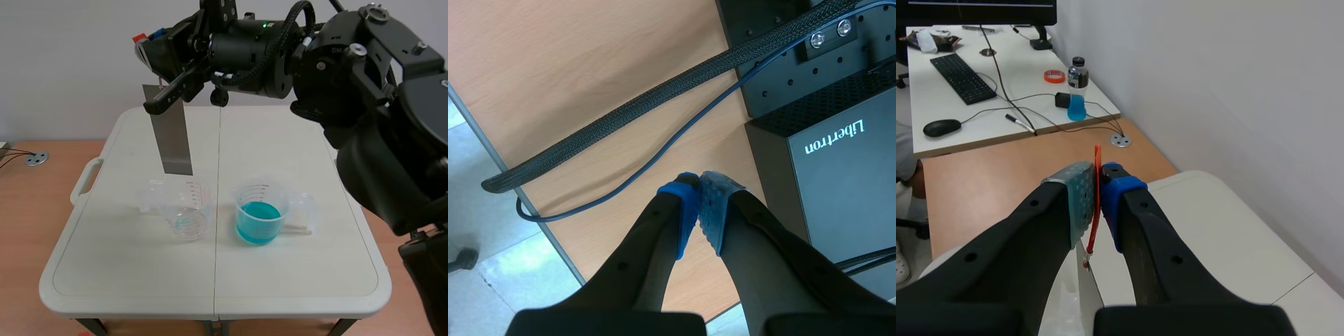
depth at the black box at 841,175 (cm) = 24.5
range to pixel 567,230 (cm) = 28.6
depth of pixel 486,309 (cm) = 110.9
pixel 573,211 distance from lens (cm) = 26.8
